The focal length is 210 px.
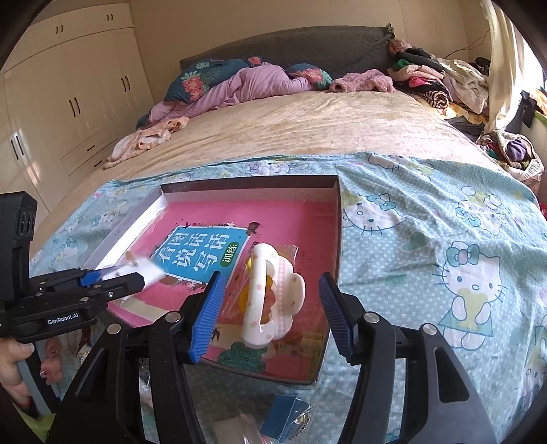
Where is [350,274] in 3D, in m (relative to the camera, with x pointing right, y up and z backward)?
(0.073, -0.046, -0.180)

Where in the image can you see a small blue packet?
[291, 413]

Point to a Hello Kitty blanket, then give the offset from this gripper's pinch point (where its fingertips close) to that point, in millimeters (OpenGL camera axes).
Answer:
(444, 256), offset (166, 5, -20)

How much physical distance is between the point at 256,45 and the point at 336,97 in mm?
1253

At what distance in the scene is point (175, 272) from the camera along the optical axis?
0.704 ft

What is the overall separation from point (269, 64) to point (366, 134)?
4.992 feet

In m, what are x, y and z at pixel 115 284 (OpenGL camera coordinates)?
(-0.131, -0.051, -0.135)

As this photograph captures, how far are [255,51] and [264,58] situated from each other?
0.453ft

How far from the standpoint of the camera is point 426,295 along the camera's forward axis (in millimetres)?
136

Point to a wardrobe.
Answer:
(68, 102)

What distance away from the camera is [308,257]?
0.203 metres

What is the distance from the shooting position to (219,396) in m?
0.119

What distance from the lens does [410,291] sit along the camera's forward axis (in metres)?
0.145

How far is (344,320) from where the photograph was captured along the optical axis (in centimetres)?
7.4

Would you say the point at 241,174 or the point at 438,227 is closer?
the point at 438,227

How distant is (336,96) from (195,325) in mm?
1157

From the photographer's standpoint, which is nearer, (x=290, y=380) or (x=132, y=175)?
(x=290, y=380)

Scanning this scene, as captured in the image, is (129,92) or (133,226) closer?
(133,226)

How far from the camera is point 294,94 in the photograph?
1153mm

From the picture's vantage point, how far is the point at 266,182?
281 millimetres
